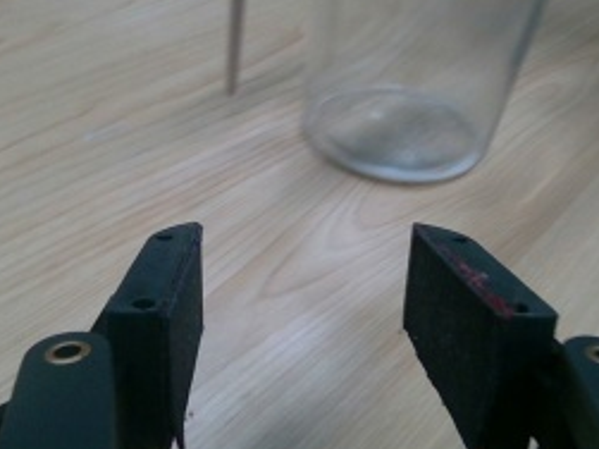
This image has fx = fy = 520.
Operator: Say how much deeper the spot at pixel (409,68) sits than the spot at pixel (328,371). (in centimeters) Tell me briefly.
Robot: About 3.1 cm further away.
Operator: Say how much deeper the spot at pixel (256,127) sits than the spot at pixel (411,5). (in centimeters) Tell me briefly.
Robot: About 6.5 cm further away.
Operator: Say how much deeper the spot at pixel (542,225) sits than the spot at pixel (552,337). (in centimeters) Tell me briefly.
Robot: About 12.0 cm further away.
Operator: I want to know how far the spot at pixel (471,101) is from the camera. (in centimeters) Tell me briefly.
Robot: Roughly 18.2 cm.
